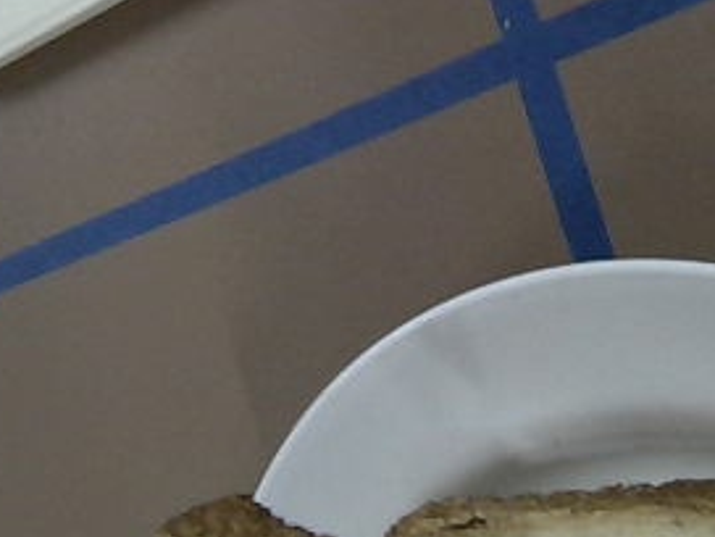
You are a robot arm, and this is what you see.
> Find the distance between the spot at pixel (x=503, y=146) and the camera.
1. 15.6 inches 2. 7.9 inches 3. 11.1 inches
3.
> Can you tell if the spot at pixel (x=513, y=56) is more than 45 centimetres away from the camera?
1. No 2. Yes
1.
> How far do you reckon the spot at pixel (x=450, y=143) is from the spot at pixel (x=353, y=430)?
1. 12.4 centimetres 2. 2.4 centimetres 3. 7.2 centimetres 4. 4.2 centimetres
3.
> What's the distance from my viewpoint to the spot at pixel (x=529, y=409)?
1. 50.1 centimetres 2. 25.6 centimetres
2.
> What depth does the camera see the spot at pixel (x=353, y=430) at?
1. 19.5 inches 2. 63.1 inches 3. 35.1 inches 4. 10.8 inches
4.
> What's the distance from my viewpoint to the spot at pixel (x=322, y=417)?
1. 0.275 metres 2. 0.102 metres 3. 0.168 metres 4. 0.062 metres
1.
